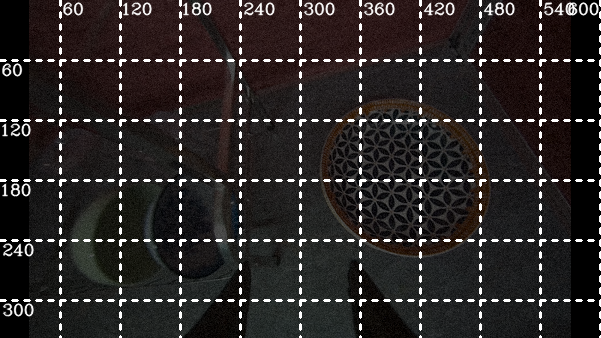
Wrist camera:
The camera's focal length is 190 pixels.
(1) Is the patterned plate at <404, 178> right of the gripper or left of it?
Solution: right
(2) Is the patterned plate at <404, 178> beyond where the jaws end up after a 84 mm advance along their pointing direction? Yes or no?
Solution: Yes
